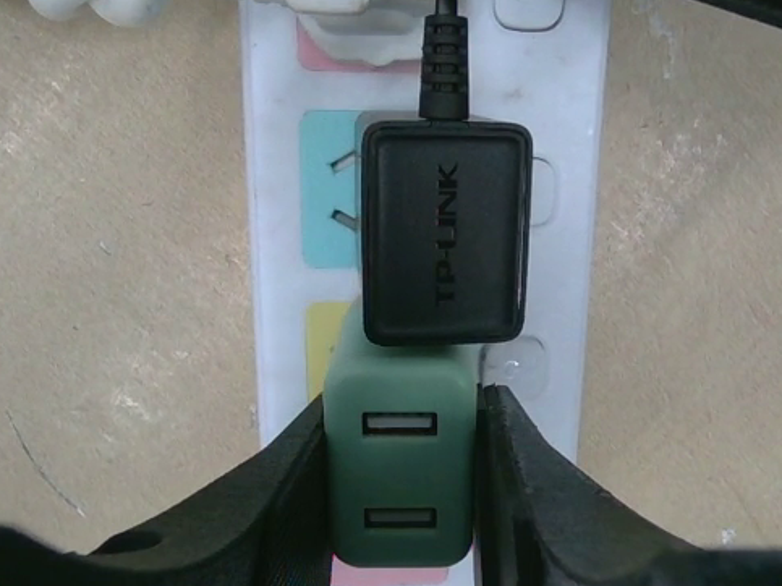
Toward the long white plastic power strip, the black adapter must move in the image in this vertical direction: up.
Horizontal move in the image needed to bring the long white plastic power strip to the green plug: left.
Vertical direction in the photo, the black adapter to the green plug: down.
